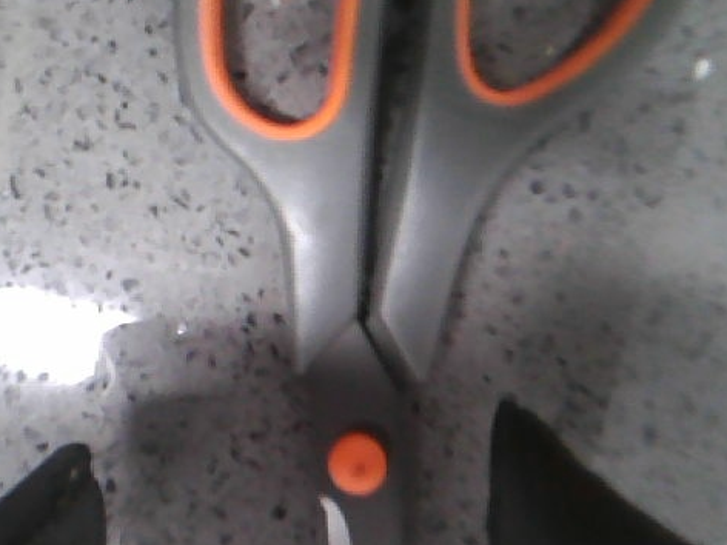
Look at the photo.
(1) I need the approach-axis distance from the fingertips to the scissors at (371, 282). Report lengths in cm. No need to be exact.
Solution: 2
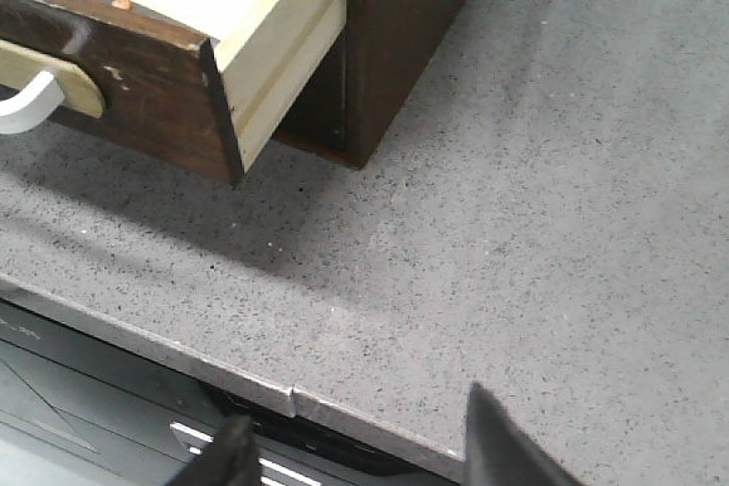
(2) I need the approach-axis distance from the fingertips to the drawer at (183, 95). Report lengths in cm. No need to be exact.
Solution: 16
